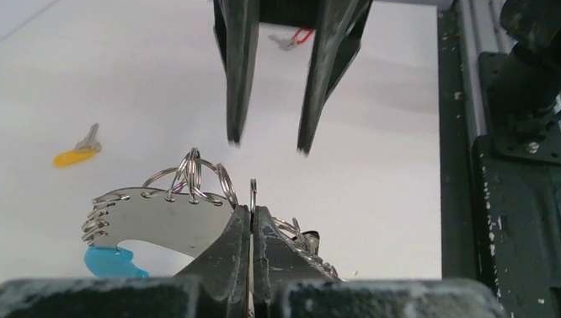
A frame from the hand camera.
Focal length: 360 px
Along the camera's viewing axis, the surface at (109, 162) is 40.0 cm out.
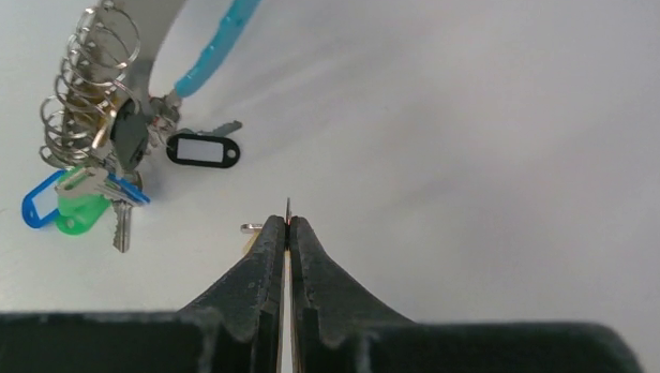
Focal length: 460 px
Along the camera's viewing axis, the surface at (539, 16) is 42.9 cm out.
